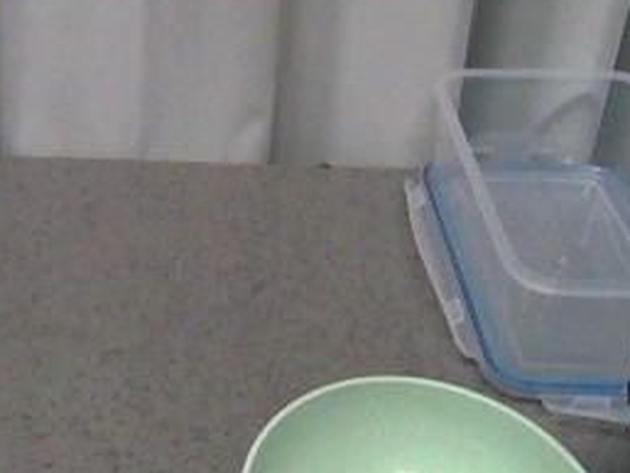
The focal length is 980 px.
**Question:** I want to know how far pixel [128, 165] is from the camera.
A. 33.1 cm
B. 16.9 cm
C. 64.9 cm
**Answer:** C

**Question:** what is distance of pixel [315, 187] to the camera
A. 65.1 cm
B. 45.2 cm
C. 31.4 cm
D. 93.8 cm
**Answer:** A

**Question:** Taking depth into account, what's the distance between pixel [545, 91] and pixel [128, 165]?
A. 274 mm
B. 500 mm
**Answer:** A

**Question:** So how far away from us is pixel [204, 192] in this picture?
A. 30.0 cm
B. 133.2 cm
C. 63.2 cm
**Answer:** C

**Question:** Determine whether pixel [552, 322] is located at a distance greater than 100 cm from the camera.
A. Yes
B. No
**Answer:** B

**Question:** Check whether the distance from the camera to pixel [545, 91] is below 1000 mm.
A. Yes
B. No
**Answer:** A

